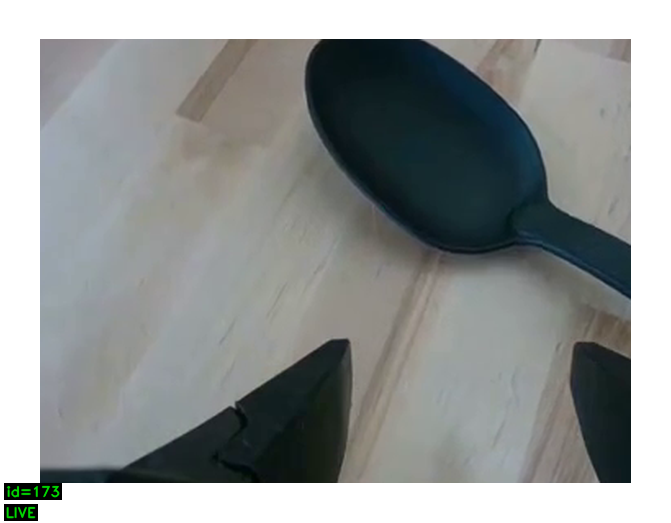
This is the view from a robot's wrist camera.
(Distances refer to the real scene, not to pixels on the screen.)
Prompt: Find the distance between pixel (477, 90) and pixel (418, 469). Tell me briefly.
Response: distance from pixel (477, 90) to pixel (418, 469) is roughly 13.9 cm

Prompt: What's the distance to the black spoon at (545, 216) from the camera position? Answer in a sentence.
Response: The black spoon at (545, 216) is at a depth of 18.6 cm.

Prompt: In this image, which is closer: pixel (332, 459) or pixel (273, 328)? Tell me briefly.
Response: Depth-wise, of pixel (332, 459) and pixel (273, 328), the nearer is pixel (332, 459).

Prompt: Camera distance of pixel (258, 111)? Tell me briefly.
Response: Along the camera's viewing axis, pixel (258, 111) is 23.1 cm out.

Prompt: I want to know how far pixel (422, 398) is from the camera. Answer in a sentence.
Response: The estimated depth of pixel (422, 398) from the camera is 17.6 cm.

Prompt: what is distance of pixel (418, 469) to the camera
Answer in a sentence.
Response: From where the picture was taken, pixel (418, 469) is about 16.6 cm away.

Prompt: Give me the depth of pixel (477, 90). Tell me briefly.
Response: The range from the camera to pixel (477, 90) is 20.0 cm.

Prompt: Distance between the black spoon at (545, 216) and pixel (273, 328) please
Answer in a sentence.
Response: The distance of the black spoon at (545, 216) from pixel (273, 328) is about 10.5 cm.

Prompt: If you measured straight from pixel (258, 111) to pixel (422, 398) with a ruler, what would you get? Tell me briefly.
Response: Straight-line distance, pixel (258, 111) to pixel (422, 398): 13.6 cm.

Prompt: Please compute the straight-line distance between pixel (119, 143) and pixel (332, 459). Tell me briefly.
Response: Pixel (119, 143) and pixel (332, 459) sit about 18.0 cm from each other.

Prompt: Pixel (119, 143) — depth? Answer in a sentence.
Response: As far as I can tell, pixel (119, 143) is 22.7 cm from the camera.

